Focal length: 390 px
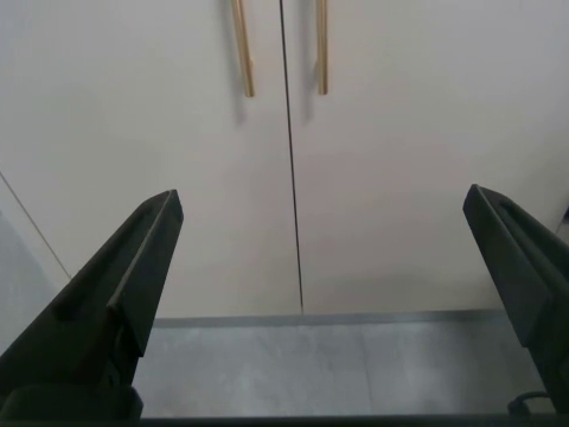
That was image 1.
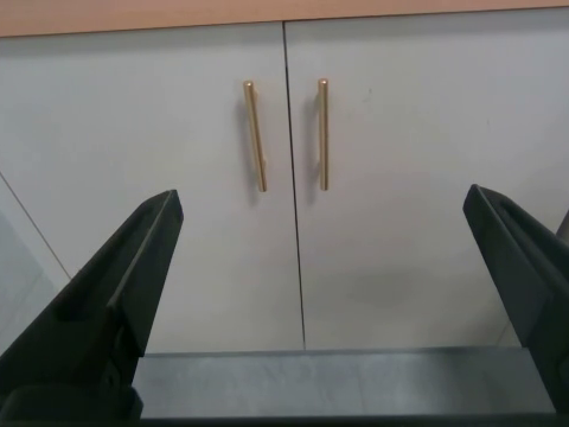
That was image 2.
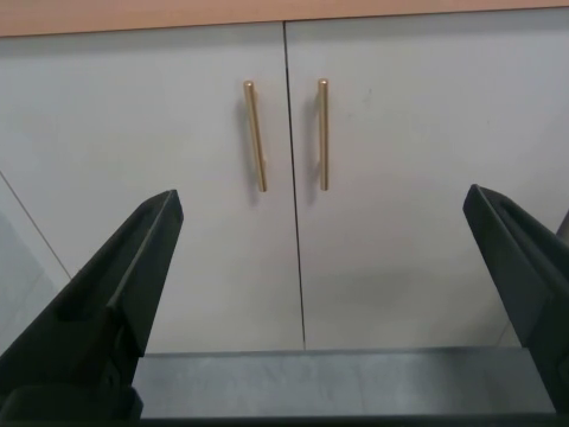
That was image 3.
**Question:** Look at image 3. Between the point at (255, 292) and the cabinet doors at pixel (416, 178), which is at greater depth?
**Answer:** the point at (255, 292)

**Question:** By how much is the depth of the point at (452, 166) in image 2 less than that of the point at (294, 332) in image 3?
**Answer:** 25.3 cm

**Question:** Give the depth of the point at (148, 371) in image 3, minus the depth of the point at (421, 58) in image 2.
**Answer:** 48.1 cm

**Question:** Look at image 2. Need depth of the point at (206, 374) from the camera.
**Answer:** about 84.1 cm

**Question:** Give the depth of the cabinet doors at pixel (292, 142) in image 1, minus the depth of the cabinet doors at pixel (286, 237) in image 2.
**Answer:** -9.8 cm

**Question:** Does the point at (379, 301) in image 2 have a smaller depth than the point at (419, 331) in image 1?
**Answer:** yes

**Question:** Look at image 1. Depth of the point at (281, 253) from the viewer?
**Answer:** about 56.7 cm

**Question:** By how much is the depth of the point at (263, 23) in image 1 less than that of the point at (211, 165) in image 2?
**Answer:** 10.1 cm

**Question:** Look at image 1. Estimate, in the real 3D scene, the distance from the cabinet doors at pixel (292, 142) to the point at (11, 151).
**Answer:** about 32.7 cm

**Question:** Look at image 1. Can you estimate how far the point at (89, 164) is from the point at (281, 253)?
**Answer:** about 27.4 cm

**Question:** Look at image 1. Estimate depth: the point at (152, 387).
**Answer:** about 70.2 cm

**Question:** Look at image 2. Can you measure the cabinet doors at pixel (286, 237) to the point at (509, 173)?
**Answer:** about 29.4 cm

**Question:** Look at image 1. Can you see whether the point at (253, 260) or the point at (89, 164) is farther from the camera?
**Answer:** the point at (253, 260)

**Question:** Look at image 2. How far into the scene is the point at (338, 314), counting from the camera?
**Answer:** about 66.9 cm

